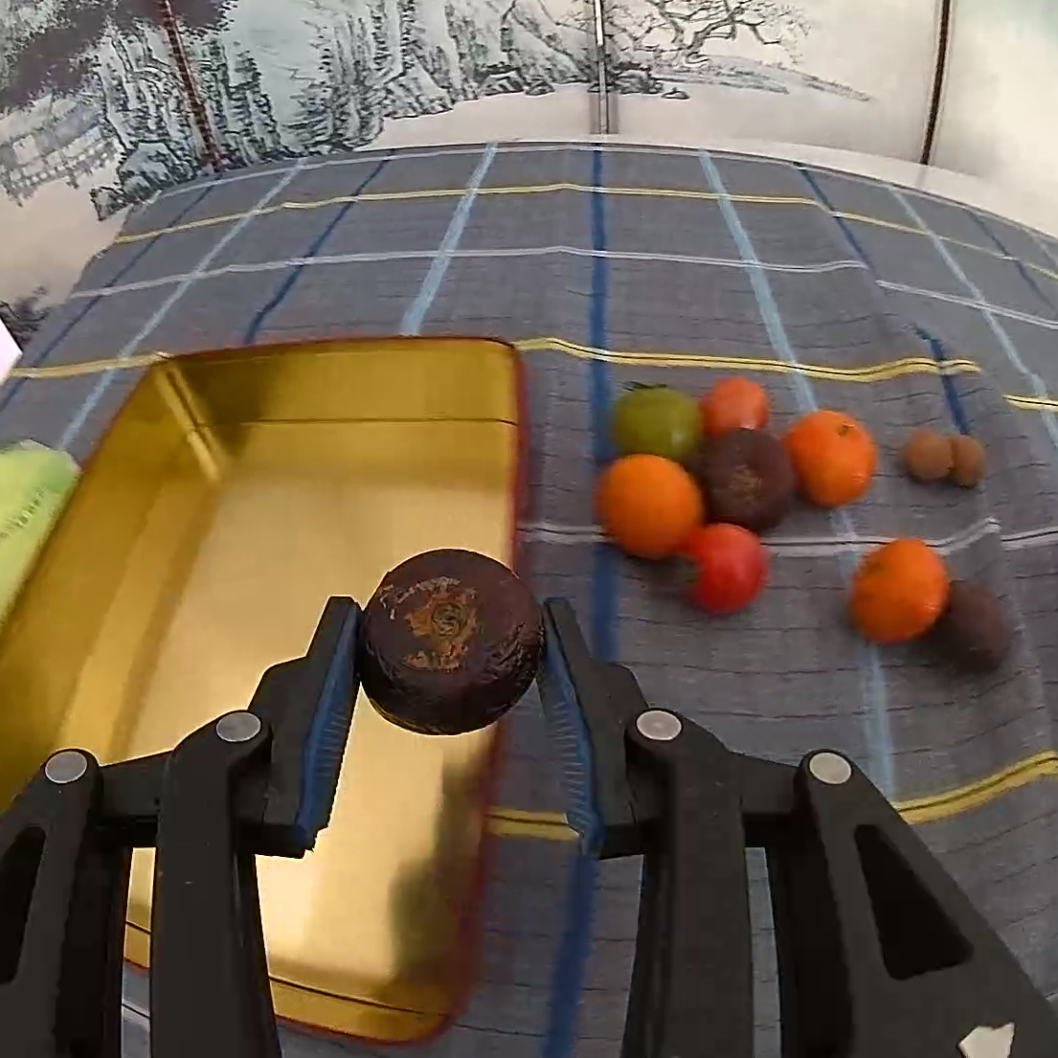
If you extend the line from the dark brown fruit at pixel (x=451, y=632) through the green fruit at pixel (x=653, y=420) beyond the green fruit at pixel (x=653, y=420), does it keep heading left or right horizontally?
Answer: right
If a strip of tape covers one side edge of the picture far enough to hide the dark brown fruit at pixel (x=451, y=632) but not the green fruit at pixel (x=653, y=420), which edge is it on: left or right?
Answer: left
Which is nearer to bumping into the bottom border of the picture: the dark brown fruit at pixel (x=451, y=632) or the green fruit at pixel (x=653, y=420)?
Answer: the dark brown fruit
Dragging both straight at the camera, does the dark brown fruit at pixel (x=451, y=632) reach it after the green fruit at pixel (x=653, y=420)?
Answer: no
